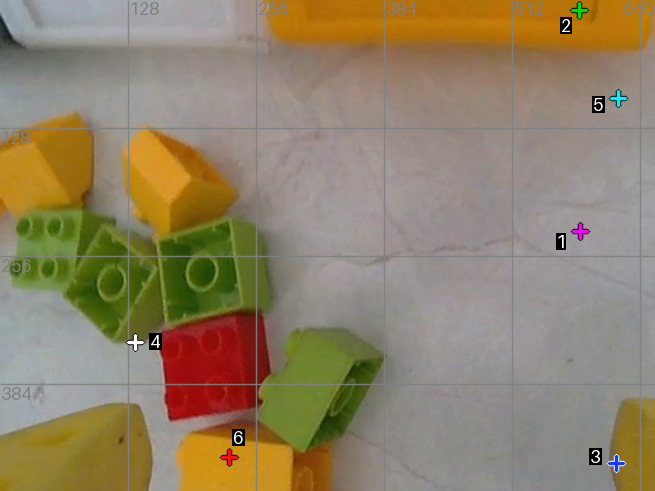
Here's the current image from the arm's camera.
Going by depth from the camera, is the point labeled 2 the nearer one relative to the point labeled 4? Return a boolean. true
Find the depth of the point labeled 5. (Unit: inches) 7.5 in
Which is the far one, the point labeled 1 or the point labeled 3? the point labeled 1
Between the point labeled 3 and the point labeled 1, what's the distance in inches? 4.4 in
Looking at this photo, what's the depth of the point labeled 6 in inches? 7.7 in
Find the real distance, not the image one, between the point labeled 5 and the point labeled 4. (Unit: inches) 7.9 in
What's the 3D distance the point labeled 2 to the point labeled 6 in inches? 6.6 in
